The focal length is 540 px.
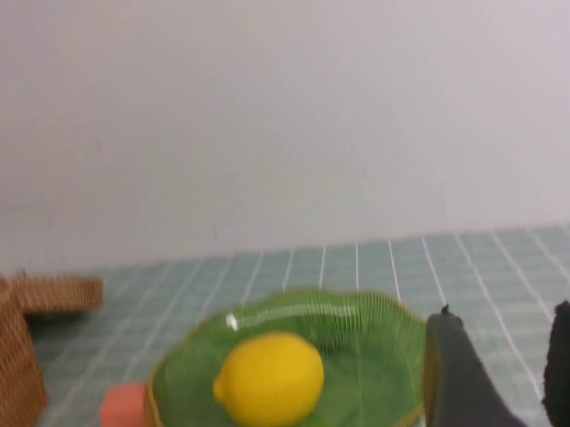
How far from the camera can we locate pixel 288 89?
671mm

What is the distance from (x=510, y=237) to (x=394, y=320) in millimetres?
288

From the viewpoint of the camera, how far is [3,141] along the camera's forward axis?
73.6 cm

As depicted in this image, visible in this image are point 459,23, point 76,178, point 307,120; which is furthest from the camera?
point 76,178

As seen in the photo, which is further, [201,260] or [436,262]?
[201,260]

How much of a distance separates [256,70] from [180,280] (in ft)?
0.95

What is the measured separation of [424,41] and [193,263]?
1.401 ft

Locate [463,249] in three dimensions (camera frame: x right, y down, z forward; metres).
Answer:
(0.228, 0.047, 0.685)

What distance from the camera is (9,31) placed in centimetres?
68.6

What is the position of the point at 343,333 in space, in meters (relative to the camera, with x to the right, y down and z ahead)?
(0.055, 0.113, 0.504)

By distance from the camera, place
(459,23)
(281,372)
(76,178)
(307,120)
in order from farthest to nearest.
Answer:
1. (76,178)
2. (307,120)
3. (459,23)
4. (281,372)

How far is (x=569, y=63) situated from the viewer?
62.5 cm

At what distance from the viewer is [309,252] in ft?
2.46

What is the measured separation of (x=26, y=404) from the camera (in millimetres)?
468

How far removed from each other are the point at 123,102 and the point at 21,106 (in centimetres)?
13.8

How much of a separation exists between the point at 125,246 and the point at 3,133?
218mm

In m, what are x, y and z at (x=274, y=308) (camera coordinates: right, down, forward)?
(-0.011, 0.095, 0.532)

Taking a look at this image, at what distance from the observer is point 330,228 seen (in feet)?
2.38

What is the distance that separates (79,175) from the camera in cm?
74.0

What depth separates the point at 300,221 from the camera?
72.8 centimetres

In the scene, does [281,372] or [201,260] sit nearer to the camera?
[281,372]

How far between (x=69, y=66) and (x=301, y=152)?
0.31 metres

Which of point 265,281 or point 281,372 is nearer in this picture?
point 281,372
